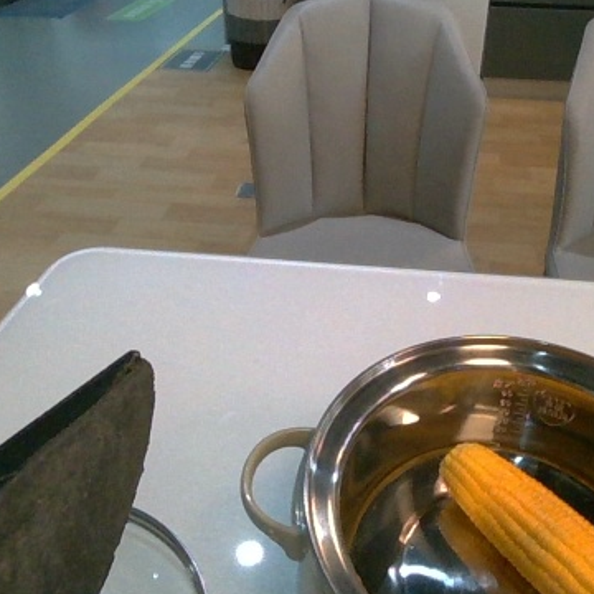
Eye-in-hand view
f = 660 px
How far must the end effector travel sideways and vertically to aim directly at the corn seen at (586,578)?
right by 0.118 meters and down by 0.275 meters

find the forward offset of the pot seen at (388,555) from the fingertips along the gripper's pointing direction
0.183 meters

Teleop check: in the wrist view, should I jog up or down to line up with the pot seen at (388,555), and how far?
down by 0.310 meters

